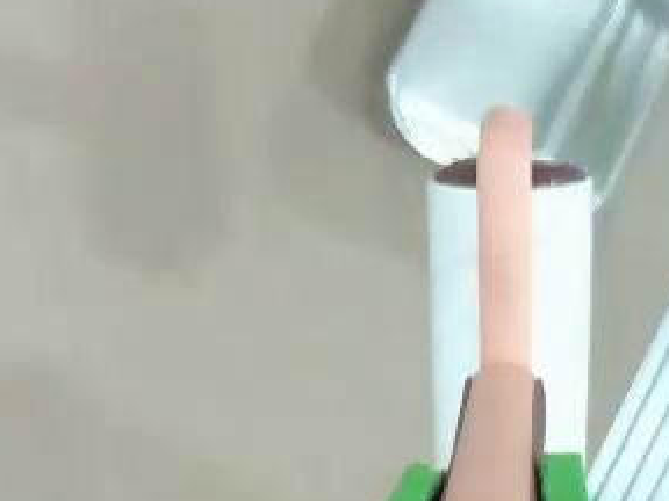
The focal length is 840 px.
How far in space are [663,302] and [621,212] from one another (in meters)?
0.067

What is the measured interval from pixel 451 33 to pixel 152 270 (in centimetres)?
18.9

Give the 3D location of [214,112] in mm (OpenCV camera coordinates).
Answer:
(-57, -65, 393)

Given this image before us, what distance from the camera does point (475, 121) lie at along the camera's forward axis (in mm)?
430

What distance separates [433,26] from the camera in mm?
414

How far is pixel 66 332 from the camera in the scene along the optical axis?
391 millimetres

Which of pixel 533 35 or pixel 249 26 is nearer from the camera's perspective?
pixel 249 26

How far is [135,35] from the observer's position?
377 mm

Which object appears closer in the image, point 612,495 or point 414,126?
point 414,126

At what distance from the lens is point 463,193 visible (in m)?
0.200

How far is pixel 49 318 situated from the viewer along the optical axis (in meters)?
0.387

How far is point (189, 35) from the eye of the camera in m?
0.384

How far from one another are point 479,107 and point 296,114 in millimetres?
97

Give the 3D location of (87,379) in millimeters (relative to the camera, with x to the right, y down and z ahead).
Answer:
(-122, 61, 397)

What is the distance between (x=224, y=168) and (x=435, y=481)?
0.277m

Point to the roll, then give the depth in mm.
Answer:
[563, 298], 198 mm

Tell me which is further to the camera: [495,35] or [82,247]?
[495,35]

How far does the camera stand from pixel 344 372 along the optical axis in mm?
434
